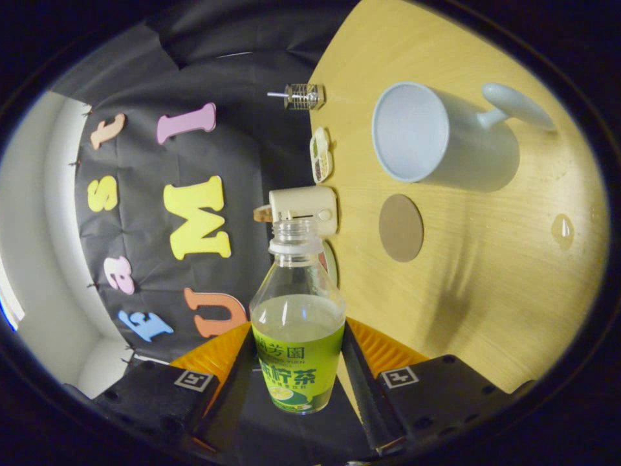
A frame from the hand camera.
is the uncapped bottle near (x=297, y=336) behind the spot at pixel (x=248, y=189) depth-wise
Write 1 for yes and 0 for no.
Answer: 0
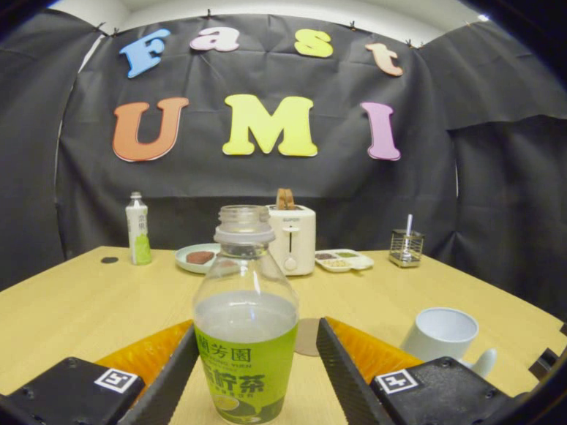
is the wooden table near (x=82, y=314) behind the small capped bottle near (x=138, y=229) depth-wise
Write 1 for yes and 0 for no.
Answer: 0
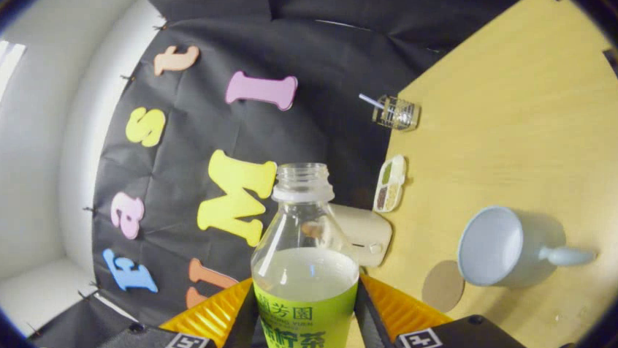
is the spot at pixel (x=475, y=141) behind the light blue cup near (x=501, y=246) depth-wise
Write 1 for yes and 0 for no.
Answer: 1
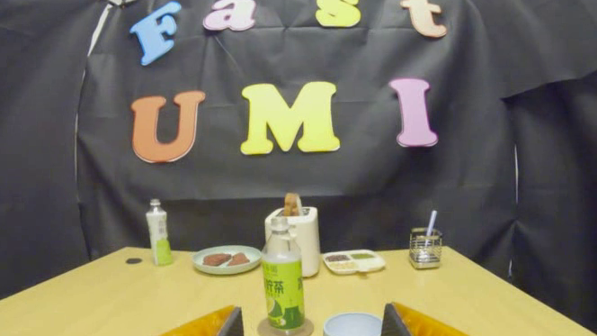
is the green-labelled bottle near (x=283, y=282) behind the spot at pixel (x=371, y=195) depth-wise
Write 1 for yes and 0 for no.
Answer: 0
